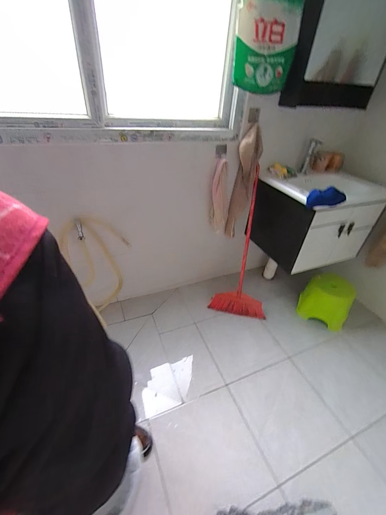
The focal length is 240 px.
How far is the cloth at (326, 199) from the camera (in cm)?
107.4
